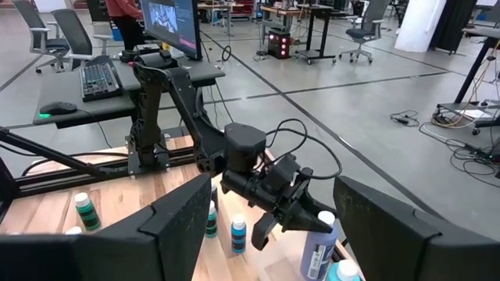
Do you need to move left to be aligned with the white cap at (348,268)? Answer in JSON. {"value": false}
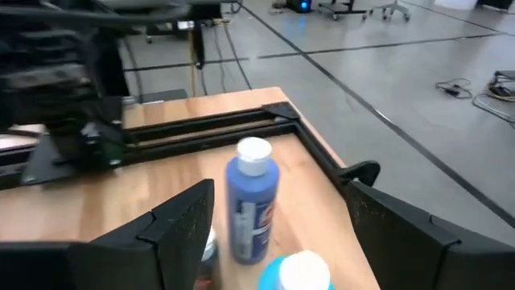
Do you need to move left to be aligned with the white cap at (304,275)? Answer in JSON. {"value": false}
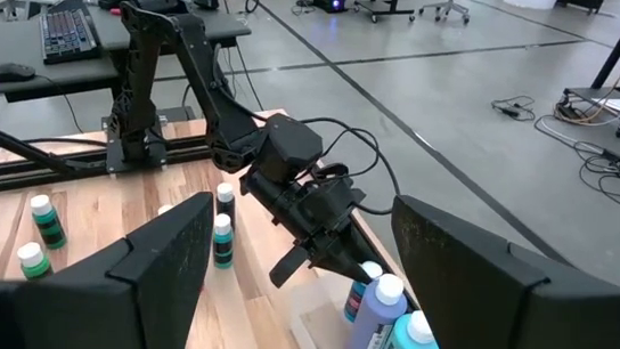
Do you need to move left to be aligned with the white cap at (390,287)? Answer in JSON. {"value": false}
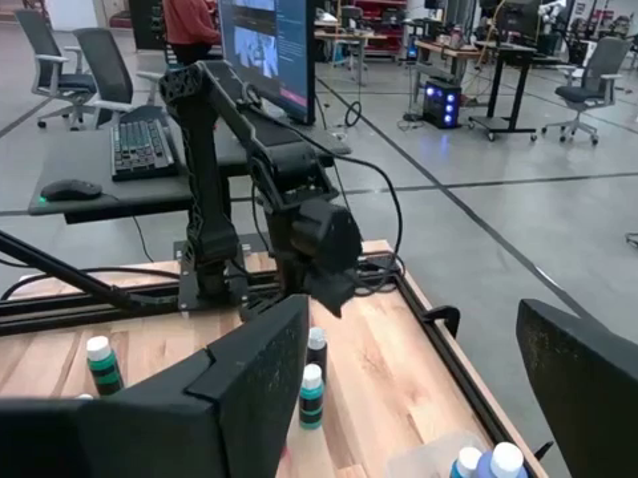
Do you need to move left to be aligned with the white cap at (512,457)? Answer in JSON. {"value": false}
